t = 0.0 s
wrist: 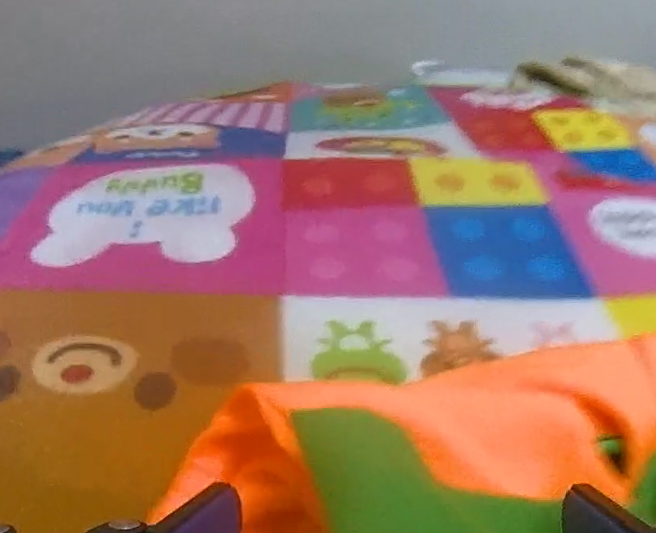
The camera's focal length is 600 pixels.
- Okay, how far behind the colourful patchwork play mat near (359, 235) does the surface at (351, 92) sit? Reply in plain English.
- 440 mm farther.
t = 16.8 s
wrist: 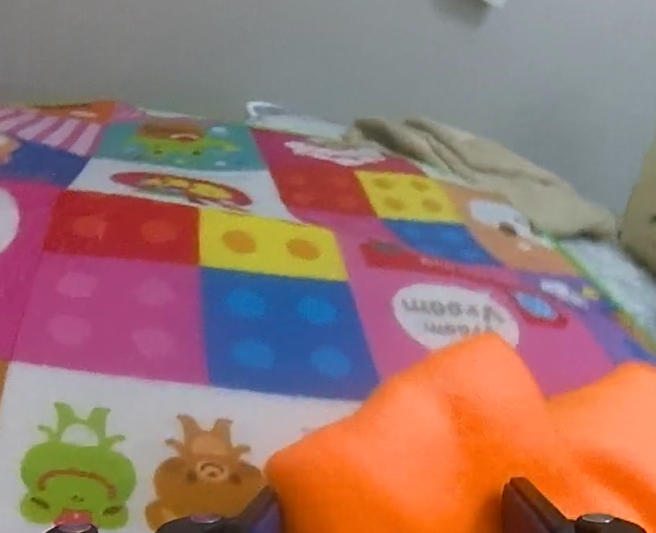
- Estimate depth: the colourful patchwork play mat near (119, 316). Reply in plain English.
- It's 284 mm away.
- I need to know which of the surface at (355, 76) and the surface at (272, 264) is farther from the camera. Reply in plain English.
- The surface at (355, 76), I'd say.
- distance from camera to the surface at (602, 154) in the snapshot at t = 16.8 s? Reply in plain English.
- I'd estimate 1339 mm.
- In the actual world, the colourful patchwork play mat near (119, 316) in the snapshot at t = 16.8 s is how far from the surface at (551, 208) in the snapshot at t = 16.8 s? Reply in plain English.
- Around 659 mm.
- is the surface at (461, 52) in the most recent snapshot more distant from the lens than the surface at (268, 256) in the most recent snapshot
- Yes.
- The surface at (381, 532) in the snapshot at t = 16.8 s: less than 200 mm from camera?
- Yes.
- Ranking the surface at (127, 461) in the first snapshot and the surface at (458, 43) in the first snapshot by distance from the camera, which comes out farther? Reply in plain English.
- Looks like the surface at (458, 43) in the first snapshot.
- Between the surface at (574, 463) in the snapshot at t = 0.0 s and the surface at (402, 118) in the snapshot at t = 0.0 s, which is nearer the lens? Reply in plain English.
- The closer one is the surface at (574, 463) in the snapshot at t = 0.0 s.
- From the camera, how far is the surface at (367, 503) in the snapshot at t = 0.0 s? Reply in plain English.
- About 130 mm.
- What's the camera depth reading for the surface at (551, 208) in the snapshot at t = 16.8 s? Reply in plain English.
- Roughly 789 mm from the viewpoint.
